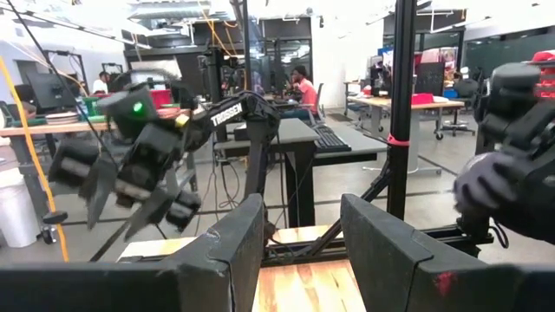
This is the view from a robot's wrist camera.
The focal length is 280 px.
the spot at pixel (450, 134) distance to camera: 5.46m
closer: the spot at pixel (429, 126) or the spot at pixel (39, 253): the spot at pixel (39, 253)
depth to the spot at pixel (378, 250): 0.08m
